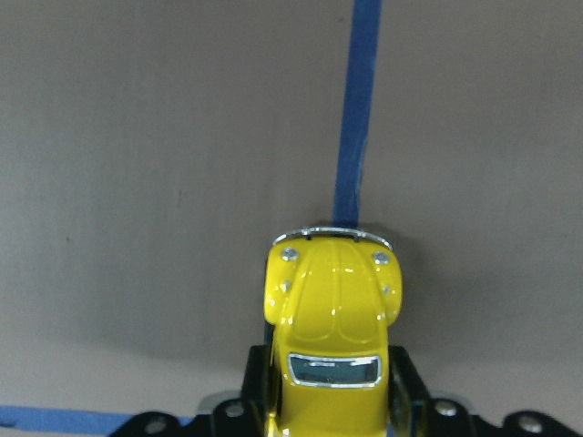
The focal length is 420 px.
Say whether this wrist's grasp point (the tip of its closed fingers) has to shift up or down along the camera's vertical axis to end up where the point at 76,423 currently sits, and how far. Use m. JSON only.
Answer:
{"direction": "down", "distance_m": 0.024}

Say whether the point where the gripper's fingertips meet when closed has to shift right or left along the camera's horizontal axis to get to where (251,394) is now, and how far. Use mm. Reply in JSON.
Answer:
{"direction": "left", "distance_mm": 25}

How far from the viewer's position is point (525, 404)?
0.585ft

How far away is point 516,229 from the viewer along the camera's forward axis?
16.6 centimetres

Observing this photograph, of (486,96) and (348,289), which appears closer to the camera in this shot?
(348,289)

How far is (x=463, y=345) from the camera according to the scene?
173 mm

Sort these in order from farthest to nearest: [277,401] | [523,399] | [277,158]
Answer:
[523,399] > [277,158] > [277,401]

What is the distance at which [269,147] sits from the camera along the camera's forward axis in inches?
6.16

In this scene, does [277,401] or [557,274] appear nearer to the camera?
[277,401]

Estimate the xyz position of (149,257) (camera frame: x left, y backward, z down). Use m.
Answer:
(0.055, -0.160, 0.014)

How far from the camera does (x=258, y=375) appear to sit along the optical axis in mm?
134

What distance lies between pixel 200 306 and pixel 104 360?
0.144 feet

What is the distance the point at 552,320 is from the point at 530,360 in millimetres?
19

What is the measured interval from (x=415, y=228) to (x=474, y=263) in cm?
2.8

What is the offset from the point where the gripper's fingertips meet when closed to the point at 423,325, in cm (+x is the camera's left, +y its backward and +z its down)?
(-4.0, -1.0, -1.5)

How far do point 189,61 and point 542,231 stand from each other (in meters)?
0.150

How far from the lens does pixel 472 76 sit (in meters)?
0.157

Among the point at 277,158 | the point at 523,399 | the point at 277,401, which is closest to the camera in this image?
the point at 277,401

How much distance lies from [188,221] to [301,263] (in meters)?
0.048

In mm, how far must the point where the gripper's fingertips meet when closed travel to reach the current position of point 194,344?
53

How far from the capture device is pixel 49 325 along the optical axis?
16.2 centimetres

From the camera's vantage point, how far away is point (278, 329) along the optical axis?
5.41 inches

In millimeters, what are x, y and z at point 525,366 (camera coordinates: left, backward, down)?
(-96, -175, 61)

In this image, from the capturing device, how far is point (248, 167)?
157mm

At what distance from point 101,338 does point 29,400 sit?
0.129 feet

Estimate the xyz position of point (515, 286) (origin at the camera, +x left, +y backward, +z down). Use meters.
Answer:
(-0.089, -0.170, 0.027)
